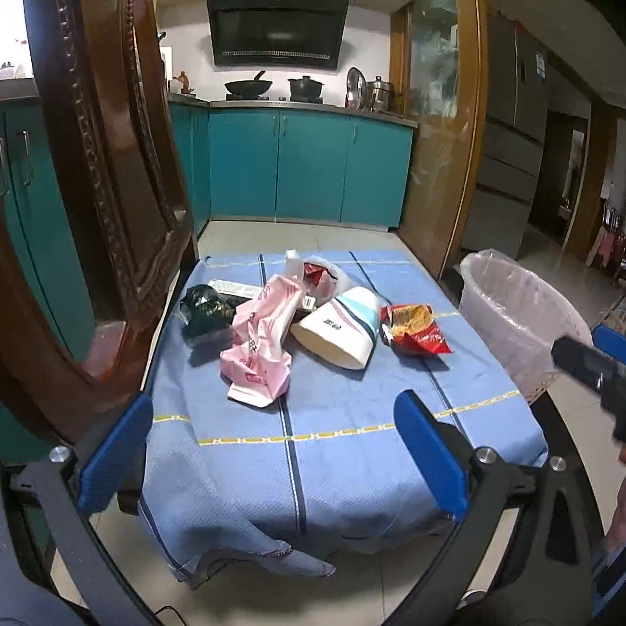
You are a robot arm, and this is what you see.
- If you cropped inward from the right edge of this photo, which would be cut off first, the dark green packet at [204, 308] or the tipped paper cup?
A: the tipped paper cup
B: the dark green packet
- A: the tipped paper cup
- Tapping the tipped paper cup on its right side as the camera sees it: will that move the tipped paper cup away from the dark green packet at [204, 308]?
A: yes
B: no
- B: no
